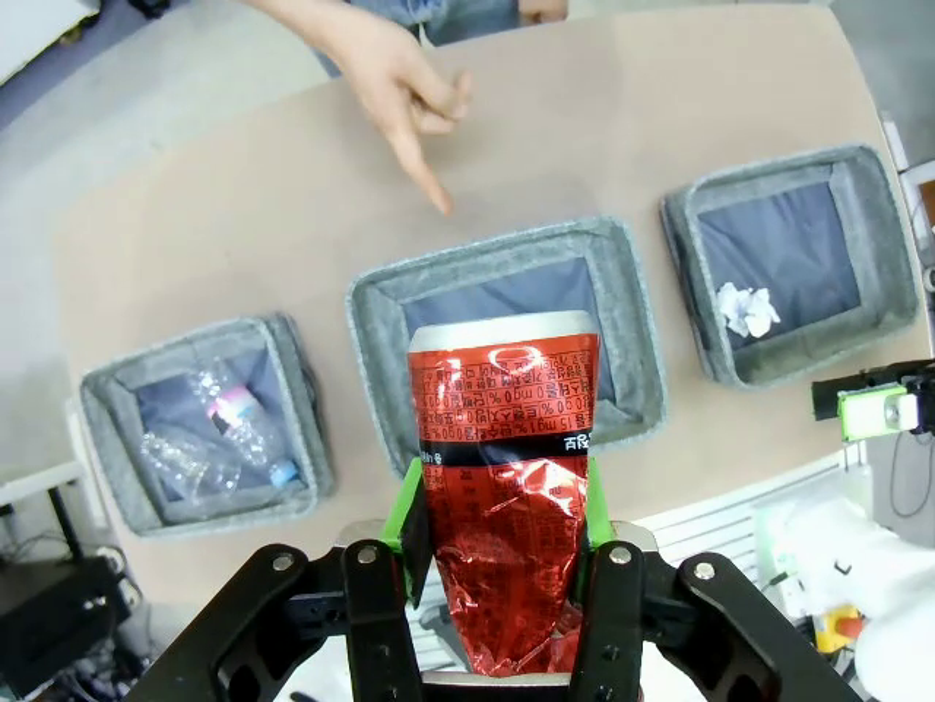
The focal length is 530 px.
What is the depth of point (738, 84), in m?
0.54
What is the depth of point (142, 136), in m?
1.48
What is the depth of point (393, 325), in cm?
57.2
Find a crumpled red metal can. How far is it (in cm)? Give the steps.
Pixel: (507, 483)
Edges: (429, 504), (587, 488)
Apparent size = sqrt((587 - 429)^2 + (504 - 488)^2) = 159 px
Physical size ≈ 3.8 cm
Depth = focal length * physical size / apparent size = 530 * 3.8 / 159 = 12.7 cm
